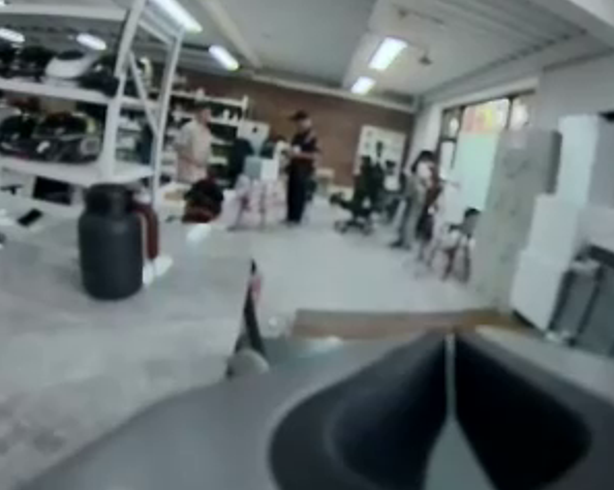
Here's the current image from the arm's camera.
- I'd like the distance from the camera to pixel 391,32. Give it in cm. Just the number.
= 307.8
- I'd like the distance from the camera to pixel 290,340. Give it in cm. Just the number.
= 180.7
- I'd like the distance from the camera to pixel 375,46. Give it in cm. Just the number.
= 347.2
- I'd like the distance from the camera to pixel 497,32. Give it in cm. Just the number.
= 226.8
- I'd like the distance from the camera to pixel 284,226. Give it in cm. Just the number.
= 502.9
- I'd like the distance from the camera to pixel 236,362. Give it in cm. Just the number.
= 53.0
